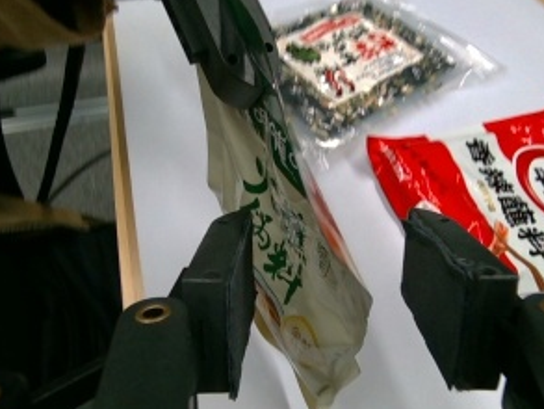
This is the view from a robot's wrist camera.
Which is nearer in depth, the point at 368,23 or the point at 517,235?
The point at 517,235
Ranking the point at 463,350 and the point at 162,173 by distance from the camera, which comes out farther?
The point at 162,173
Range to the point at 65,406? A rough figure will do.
Approximately 6 centimeters
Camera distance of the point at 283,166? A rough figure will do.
Approximately 14 centimeters
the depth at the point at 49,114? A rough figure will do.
Approximately 129 centimeters
